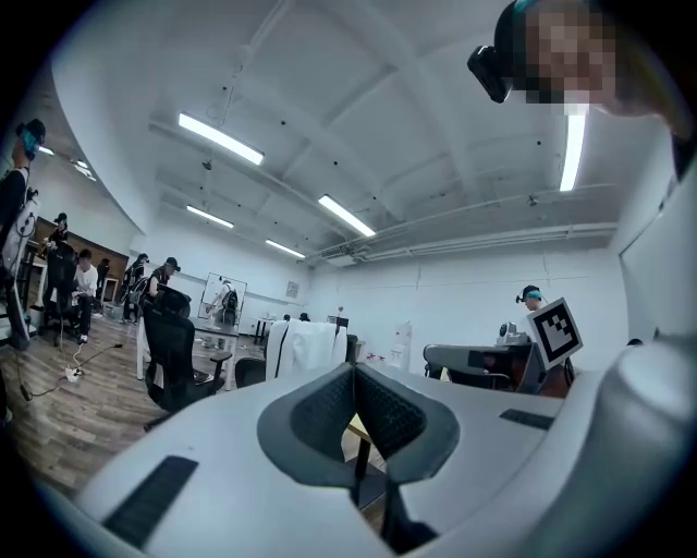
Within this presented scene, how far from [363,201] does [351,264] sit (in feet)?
7.050

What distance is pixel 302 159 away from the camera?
2608 mm

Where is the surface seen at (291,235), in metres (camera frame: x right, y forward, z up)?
(-1.962, 5.248, 1.455)

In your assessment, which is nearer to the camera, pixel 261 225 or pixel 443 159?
pixel 443 159

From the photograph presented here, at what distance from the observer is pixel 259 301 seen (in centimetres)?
537.0

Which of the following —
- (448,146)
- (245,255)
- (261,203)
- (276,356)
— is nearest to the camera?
(276,356)

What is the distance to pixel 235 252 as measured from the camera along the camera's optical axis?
481.1 centimetres

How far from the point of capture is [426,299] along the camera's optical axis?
351.1 centimetres

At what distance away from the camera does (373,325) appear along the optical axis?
4.250m

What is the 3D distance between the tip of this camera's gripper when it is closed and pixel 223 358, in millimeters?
1575

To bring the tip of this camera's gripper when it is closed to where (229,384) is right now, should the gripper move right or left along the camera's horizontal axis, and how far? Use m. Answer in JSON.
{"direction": "left", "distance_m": 1.695}

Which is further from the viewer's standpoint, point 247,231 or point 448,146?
point 247,231

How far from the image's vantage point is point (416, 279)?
380.2cm

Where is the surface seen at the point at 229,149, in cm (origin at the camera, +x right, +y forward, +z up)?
(-236.1, 228.7, 254.0)

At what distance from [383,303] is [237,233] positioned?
4.978 metres

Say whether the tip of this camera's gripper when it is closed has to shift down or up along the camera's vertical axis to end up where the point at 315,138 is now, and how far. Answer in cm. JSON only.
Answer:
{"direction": "up", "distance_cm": 242.6}

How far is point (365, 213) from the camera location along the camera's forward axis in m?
3.985

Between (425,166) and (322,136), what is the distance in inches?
73.41

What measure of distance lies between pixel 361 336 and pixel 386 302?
1.175m

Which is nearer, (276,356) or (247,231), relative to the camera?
(276,356)

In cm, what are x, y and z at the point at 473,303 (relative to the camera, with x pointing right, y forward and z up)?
(245.7, 281.6, -48.5)

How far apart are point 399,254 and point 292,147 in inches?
124.39

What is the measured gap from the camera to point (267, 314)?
514.9 cm

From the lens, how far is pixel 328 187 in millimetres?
3363

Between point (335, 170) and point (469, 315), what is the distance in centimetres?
390.7

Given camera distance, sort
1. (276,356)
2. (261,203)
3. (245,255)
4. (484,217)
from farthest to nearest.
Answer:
(245,255)
(261,203)
(484,217)
(276,356)

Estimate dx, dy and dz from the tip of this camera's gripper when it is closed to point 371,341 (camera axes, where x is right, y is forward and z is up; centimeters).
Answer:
(56.8, 400.7, -157.9)
